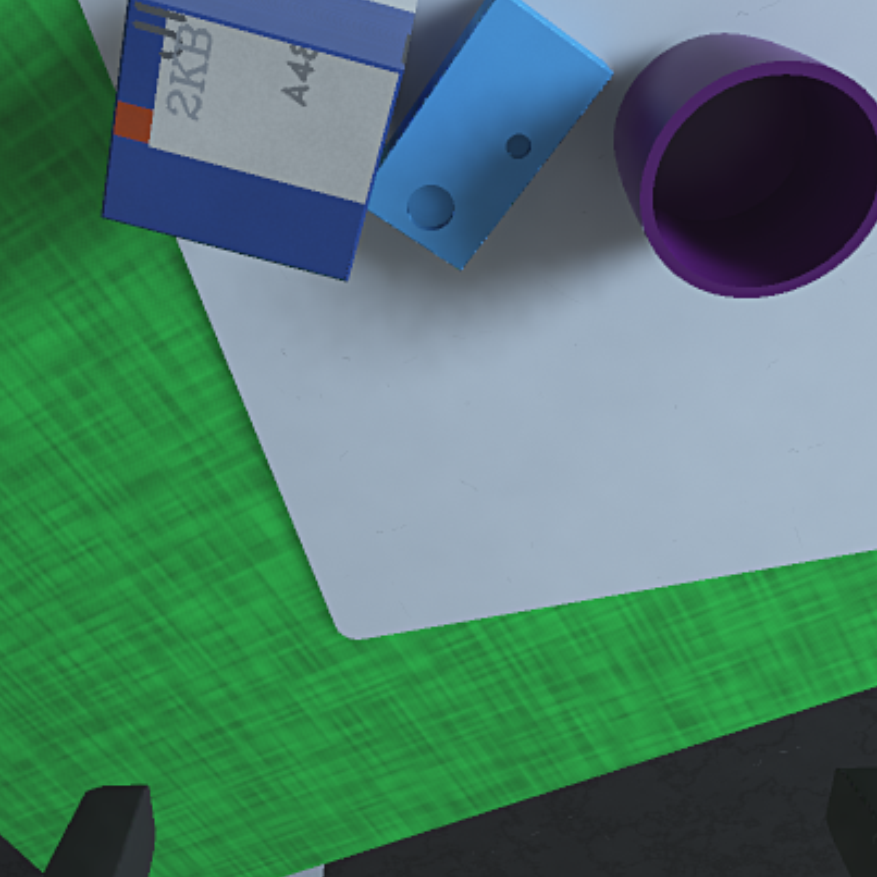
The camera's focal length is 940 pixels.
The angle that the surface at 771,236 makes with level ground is 88 degrees.
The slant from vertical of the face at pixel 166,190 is 90 degrees.
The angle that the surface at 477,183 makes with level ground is 0 degrees.
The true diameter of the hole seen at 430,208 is 17 millimeters.
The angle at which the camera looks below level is 57 degrees.
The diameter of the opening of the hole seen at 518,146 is 9 millimeters.
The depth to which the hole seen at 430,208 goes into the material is 4 millimeters.
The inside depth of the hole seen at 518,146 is 4 millimeters.
